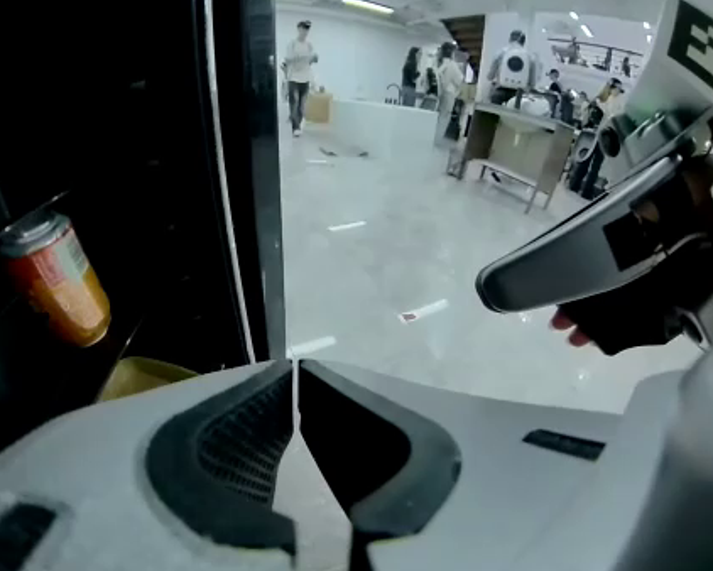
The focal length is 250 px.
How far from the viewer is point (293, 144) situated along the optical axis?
106.24 inches

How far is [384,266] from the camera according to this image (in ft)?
3.684

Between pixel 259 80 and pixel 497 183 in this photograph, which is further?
pixel 497 183

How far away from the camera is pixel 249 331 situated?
33.9 centimetres

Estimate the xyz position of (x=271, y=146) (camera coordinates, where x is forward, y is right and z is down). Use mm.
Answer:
(203, -75, -128)

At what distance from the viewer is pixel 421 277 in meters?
1.103

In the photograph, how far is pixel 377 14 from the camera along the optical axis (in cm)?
312.8

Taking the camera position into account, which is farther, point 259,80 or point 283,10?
point 283,10

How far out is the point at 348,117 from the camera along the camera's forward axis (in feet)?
8.776

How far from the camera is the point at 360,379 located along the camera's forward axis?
0.101 m

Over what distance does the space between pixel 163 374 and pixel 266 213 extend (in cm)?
30.2

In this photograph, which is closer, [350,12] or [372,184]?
[372,184]

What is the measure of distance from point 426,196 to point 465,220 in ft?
1.205

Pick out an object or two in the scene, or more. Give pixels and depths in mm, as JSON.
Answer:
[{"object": "orange can", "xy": [58, 282], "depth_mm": 107}]

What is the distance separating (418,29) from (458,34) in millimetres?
793

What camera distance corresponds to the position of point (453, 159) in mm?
2308

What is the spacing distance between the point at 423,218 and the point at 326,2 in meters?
4.707

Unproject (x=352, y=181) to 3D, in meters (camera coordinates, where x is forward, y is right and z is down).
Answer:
(1.891, -0.011, -0.799)
